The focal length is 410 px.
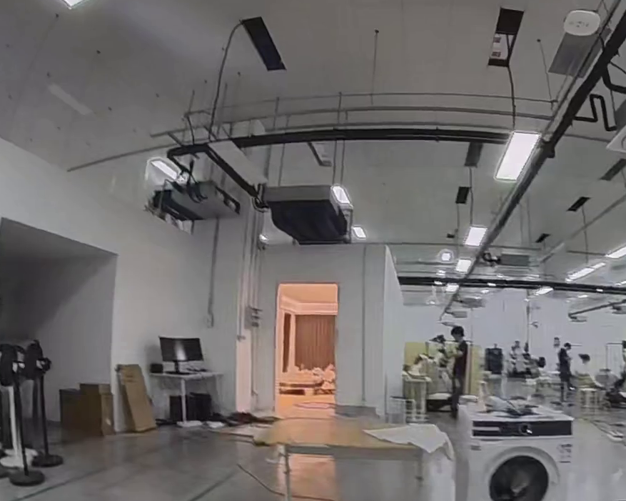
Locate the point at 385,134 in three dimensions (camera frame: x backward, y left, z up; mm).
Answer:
(-4878, -828, 1459)

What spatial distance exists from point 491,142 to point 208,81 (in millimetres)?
4596

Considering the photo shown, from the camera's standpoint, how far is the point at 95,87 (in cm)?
643.1

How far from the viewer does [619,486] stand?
235.6 cm

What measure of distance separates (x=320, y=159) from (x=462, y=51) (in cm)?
415.7

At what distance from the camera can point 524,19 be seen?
4.290 meters

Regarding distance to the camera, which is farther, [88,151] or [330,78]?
[88,151]

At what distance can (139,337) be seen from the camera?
5551 millimetres

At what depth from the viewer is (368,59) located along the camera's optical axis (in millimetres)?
5718

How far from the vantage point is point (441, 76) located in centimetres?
580.8

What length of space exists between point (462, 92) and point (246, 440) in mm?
6088

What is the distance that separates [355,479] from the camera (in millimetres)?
3303

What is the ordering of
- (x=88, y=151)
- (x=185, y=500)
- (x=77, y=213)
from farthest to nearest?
1. (x=88, y=151)
2. (x=77, y=213)
3. (x=185, y=500)

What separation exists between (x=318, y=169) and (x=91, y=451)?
7.144m

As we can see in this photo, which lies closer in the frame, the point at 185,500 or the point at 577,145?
the point at 185,500

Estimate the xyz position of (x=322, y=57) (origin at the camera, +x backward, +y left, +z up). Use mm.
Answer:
(-5782, -28, 2913)

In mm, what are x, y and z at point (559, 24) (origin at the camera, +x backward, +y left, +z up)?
(-4162, -2905, 3167)

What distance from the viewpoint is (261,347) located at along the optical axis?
285.47 inches

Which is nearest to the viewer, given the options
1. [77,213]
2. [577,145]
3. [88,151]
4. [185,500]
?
[185,500]

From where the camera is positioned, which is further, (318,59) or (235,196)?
(235,196)

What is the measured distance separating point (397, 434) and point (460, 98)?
577.0 cm

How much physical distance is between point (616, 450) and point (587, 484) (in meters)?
1.580

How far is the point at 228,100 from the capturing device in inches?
275.08
